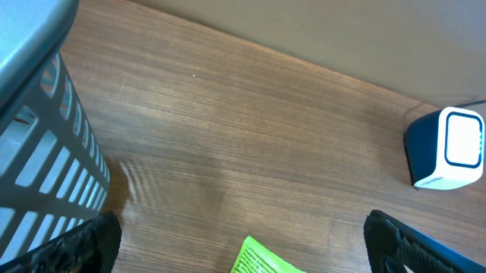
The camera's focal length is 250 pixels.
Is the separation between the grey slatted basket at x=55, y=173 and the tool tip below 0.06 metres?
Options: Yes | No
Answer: No
